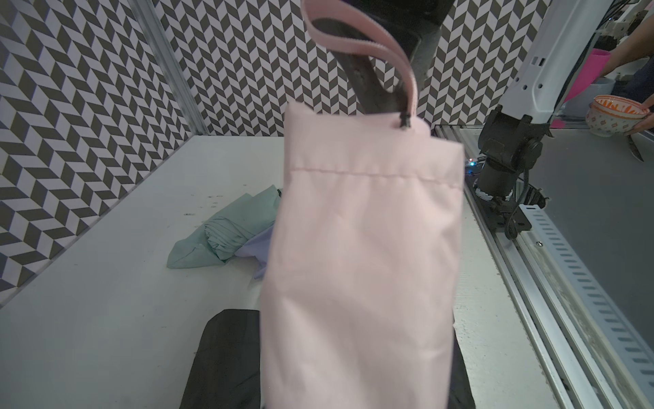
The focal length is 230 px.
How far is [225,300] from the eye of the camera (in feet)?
0.994

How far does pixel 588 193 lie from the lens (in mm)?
423

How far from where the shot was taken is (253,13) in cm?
52.8

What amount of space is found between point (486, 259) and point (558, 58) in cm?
25.2

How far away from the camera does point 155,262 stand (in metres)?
0.345

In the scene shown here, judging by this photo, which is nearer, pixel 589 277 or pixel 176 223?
pixel 589 277

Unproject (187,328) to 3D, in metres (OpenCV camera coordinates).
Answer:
(-0.192, 0.129, 0.281)

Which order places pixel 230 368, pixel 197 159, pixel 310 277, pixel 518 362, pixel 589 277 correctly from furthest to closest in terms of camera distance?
1. pixel 197 159
2. pixel 589 277
3. pixel 518 362
4. pixel 230 368
5. pixel 310 277

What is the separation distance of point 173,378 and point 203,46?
0.668 m

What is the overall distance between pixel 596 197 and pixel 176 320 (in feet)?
2.288

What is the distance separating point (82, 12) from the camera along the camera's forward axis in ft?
1.416

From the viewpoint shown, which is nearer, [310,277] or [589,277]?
[310,277]

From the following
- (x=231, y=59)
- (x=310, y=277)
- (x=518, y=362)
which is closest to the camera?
(x=310, y=277)

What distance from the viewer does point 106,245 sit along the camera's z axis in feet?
1.228

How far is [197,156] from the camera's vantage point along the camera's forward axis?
0.536 meters

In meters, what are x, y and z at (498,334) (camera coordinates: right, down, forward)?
(0.186, 0.133, 0.275)

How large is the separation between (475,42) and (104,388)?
2.827 ft

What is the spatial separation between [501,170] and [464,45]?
0.362 m

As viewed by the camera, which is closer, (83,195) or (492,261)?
(492,261)

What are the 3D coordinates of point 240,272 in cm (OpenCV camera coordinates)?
(-14.8, 7.7, 32.9)

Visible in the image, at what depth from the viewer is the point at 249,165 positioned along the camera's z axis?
0.504m

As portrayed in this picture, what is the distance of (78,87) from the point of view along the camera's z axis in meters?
0.425

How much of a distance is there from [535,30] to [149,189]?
2.996 feet
